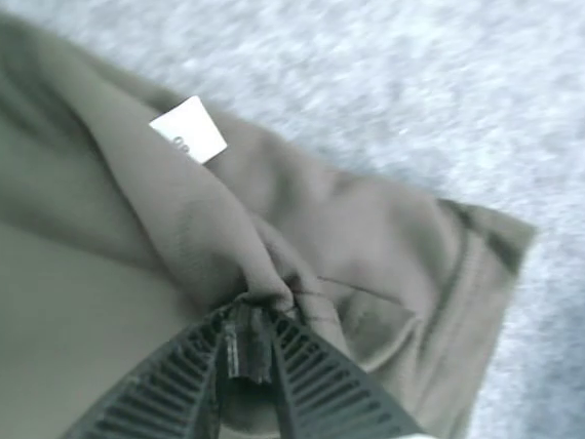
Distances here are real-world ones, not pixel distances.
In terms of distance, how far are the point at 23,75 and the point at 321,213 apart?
95mm

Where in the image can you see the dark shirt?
[311, 216]

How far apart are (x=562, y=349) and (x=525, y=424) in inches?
1.11

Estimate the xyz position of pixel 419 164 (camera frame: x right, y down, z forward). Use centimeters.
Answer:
(4.2, -1.8, 15.3)

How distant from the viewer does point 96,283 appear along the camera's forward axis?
0.137 metres

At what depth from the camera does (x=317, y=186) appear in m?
0.141

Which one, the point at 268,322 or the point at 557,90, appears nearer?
the point at 268,322

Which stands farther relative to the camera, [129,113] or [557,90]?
[557,90]

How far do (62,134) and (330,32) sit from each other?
88mm

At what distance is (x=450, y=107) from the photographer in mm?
155

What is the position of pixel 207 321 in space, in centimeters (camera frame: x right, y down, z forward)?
(-2.1, 2.5, 11.5)

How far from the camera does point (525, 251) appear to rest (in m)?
0.149

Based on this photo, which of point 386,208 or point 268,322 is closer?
point 268,322

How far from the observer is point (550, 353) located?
15.8cm

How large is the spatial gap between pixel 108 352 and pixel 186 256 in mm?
37

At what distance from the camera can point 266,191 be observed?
0.142 m

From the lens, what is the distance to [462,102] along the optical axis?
15.5 cm

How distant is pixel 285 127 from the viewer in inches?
5.86
